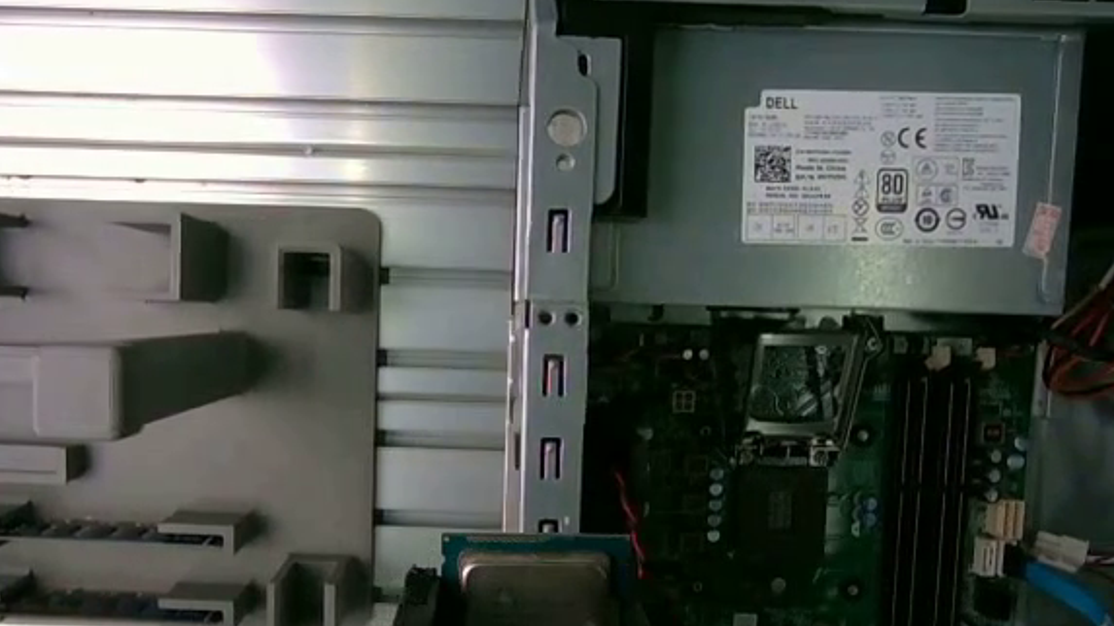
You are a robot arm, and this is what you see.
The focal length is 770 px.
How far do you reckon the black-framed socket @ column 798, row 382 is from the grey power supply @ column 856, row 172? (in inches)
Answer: 6 in.
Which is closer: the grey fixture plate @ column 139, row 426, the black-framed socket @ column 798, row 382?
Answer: The grey fixture plate.
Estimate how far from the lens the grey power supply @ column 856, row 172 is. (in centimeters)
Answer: 21 cm.
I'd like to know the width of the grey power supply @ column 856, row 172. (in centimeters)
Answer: 8 cm.
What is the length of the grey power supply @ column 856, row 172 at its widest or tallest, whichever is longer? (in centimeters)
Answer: 12 cm.
